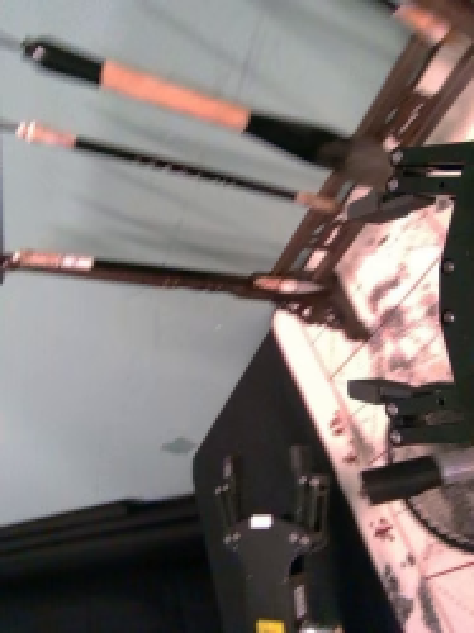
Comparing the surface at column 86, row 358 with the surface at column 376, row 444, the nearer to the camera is the surface at column 376, row 444.
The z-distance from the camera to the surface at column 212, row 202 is 414mm.
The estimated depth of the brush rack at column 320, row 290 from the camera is 390mm.
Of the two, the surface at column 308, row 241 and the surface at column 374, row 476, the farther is the surface at column 308, row 241.
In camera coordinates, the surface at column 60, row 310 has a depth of 468mm.
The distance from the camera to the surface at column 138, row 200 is 389mm.
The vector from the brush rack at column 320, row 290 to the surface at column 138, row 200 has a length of 204mm.
